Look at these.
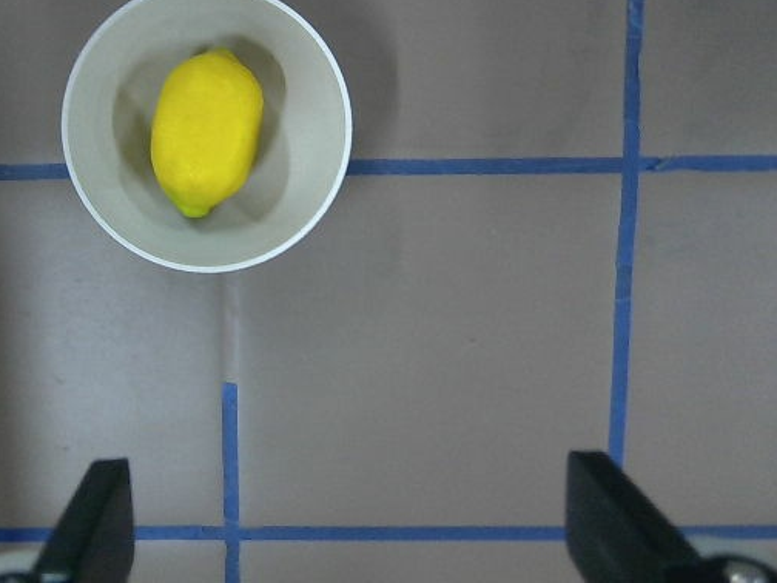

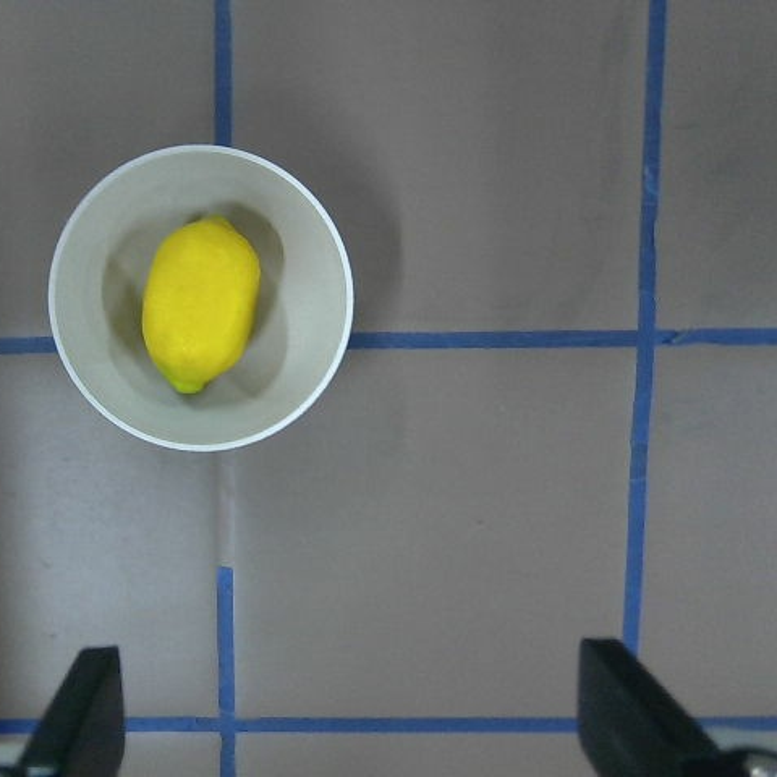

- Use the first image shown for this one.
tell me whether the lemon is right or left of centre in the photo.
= left
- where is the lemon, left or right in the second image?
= left
